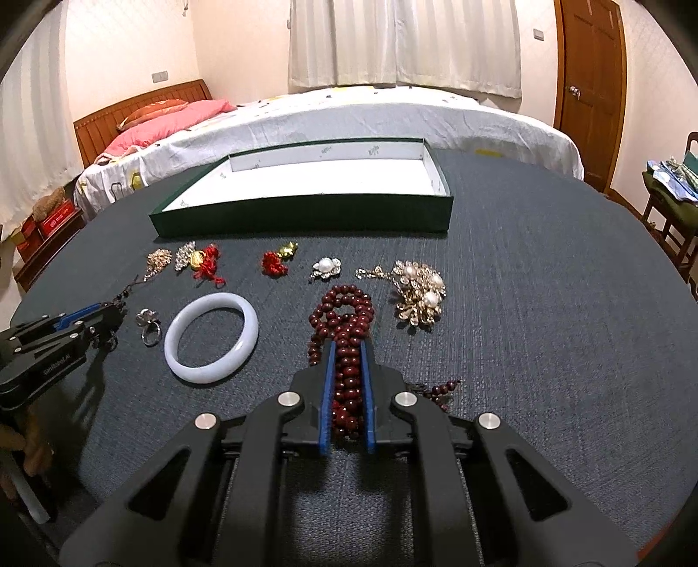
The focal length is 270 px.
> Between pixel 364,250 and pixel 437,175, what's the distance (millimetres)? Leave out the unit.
129
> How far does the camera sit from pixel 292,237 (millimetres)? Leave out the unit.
232
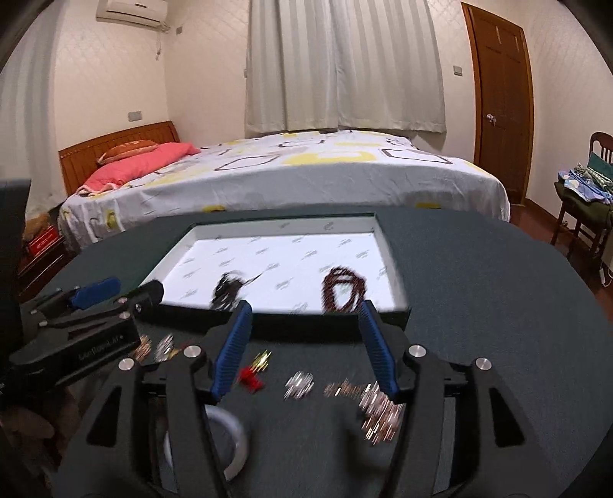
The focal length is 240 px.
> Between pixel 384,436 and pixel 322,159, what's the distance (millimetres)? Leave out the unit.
610
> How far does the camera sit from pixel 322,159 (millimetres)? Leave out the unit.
604
